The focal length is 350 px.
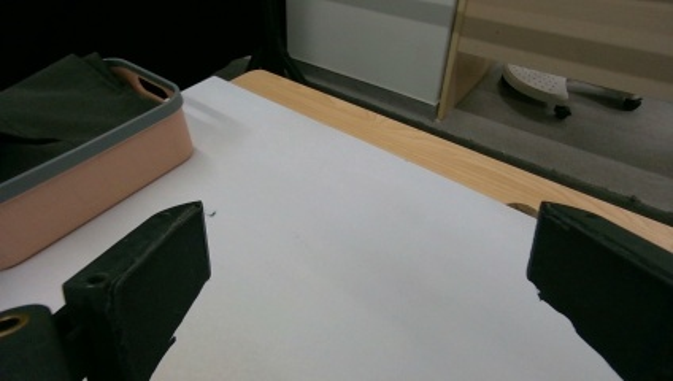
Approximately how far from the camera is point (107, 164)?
365 mm

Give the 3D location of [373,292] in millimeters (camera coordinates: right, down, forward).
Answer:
(34, 93, 310)

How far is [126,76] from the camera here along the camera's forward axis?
48.4cm

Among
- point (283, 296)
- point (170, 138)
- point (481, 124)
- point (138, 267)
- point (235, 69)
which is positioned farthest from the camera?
point (235, 69)

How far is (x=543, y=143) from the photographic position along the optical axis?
142.5cm

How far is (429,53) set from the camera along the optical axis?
55.51 inches

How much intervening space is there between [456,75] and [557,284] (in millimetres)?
1562

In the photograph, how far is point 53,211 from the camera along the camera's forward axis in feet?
1.124

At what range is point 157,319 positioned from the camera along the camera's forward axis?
2.73 inches

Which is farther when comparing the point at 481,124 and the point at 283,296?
the point at 481,124

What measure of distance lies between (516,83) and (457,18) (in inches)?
21.27

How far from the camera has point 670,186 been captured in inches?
48.16

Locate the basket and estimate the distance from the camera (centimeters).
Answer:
(103,170), 36.5 centimeters

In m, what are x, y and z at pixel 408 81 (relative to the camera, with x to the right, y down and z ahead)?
(0.328, -0.488, 1.554)

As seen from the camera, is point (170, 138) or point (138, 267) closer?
point (138, 267)

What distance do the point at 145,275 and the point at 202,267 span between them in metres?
0.022

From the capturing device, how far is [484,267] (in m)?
0.325

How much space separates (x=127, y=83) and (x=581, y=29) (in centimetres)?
127.9
